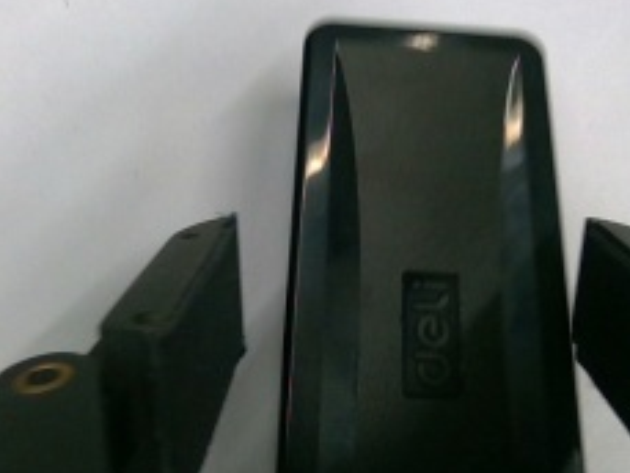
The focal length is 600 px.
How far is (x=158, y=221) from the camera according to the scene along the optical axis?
138mm

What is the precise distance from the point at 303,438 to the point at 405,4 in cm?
12.5

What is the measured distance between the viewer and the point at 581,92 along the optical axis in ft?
0.499

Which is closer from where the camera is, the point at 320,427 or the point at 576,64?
the point at 320,427

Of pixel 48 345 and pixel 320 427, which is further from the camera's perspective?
pixel 48 345

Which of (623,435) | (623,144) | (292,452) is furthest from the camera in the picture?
(623,144)

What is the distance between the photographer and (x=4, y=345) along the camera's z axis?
12.9 cm

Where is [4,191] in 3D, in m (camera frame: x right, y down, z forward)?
(-0.070, -0.010, 0.140)

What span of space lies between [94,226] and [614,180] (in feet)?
0.410

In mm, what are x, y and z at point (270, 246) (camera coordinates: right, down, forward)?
(-10, 2, 137)

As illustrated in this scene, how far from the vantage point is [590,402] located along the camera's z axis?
12.5 cm

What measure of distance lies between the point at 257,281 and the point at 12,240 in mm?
54

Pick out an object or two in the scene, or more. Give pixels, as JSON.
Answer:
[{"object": "black eraser", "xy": [422, 292]}]

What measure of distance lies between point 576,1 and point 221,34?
99 millimetres

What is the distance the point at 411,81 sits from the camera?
8.8 cm

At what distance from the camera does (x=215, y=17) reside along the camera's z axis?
0.512 feet

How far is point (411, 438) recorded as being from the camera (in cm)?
7.5

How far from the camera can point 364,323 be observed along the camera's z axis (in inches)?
3.12
